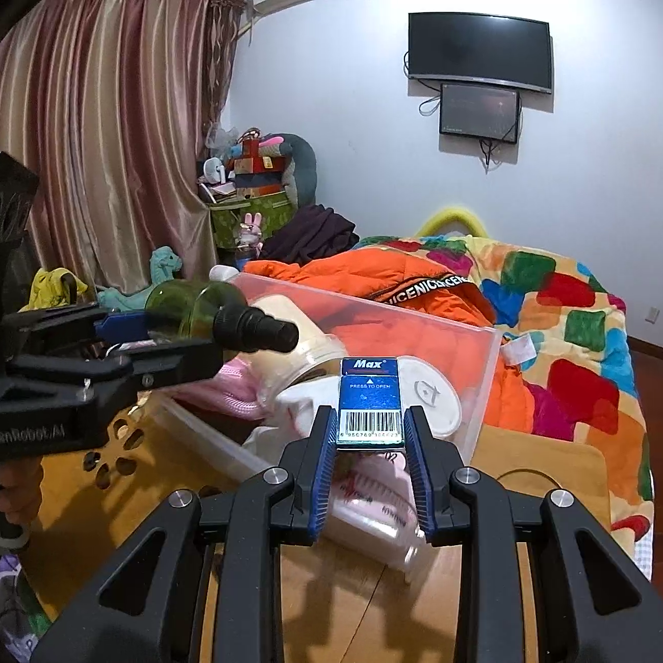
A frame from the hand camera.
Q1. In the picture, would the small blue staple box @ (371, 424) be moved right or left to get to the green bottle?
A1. Left.

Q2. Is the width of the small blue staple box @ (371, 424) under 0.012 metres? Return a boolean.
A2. False

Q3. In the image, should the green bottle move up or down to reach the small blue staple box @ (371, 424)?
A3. Down.

